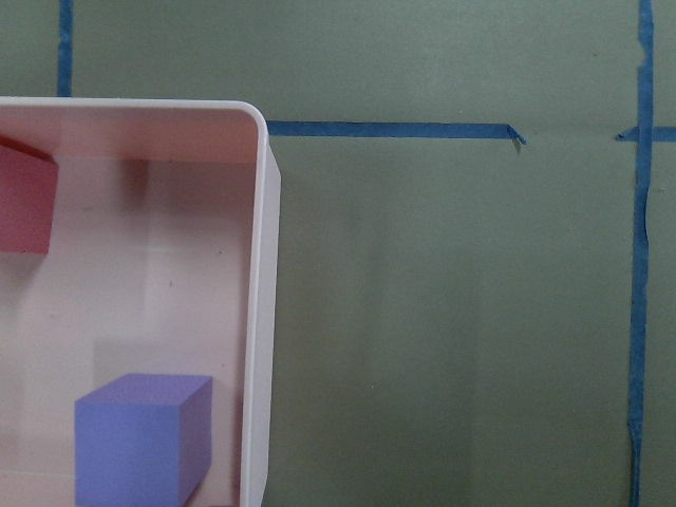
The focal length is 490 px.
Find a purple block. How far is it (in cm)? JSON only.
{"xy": [138, 437], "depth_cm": 27.4}
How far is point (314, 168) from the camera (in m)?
0.335
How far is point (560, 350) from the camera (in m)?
0.328
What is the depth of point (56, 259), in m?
0.339
